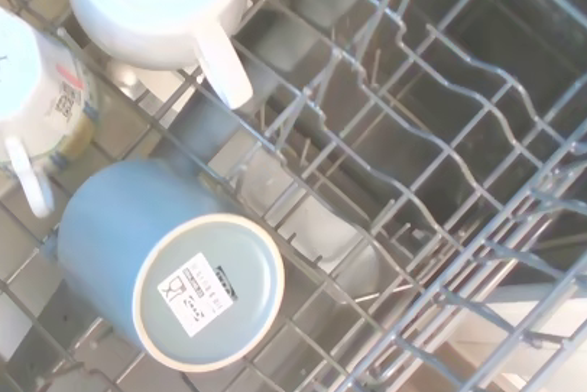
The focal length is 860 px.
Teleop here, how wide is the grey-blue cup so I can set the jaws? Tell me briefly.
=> 0.075 m, roughly.
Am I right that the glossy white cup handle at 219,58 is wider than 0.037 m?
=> No.
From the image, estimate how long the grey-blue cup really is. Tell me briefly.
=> Estimated 0.114 m.
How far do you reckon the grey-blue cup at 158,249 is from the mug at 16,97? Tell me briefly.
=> Roughly 0.107 m.
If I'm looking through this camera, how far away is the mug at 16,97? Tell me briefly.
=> 0.407 m or so.
